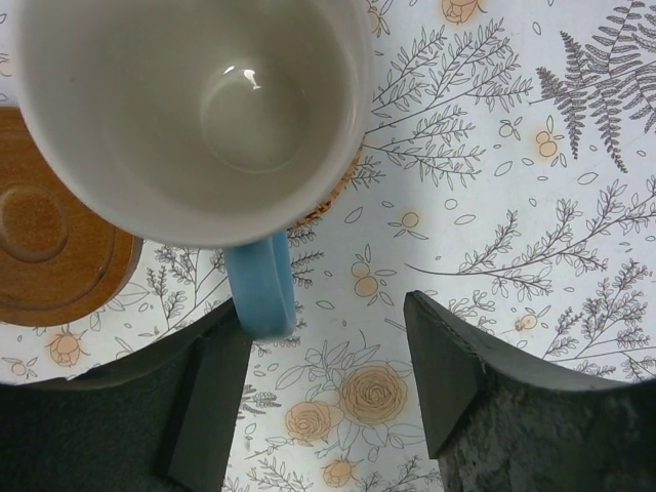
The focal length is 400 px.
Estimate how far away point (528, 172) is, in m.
0.21
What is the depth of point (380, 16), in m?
0.19
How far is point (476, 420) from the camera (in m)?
0.08
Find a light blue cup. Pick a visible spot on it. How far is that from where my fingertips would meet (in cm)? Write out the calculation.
Where the fingertips would meet: at (329, 300), depth ≈ 14.9 cm
Light blue cup: at (194, 104), depth ≈ 16.8 cm
Ahead = object depth - fingertip depth = 16.8 - 14.9 = 1.9 cm
Right of the fingertips ≈ -5.7 cm
Down from the fingertips ≈ -8.0 cm
Total distance = √(ahead² + right² + down²) = √(1.9² + (-5.7)² + (-8.0)²) = 10.0 cm
